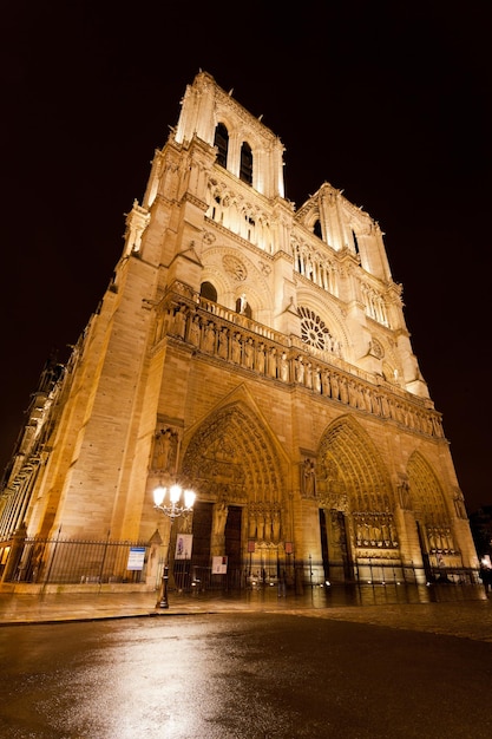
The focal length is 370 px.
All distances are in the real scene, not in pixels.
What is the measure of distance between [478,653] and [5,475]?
40.9 metres

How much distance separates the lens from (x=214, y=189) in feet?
64.3

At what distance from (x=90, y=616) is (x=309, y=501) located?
346 inches

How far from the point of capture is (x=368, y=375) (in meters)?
19.7

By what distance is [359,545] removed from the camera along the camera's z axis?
16188 mm

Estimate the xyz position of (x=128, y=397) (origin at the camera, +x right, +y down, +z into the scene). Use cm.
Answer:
(-394, 93, 1241)

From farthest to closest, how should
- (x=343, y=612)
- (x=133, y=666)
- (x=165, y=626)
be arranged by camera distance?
(x=343, y=612) → (x=165, y=626) → (x=133, y=666)

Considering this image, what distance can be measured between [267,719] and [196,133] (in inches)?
862

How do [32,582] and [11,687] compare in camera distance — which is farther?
[32,582]

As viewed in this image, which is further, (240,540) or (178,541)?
(240,540)

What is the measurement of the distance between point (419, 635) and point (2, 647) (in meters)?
5.03

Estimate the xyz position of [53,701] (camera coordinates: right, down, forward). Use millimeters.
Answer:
(-1310, 2262, 2529)

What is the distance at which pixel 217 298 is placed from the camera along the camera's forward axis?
56.9 ft

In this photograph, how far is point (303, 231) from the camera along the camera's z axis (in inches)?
933

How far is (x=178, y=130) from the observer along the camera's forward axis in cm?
2075

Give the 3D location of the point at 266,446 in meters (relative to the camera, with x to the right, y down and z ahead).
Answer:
(0.75, 2.89, 13.88)

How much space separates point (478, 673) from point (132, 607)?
587cm

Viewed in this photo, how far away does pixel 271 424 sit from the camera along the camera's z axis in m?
14.1

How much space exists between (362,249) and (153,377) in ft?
75.5

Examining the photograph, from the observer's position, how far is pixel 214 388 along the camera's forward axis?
1295 centimetres

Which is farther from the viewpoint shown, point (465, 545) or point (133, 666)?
point (465, 545)

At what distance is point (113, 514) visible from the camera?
10766mm

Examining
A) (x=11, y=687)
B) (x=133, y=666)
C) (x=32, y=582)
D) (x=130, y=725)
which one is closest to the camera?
(x=130, y=725)
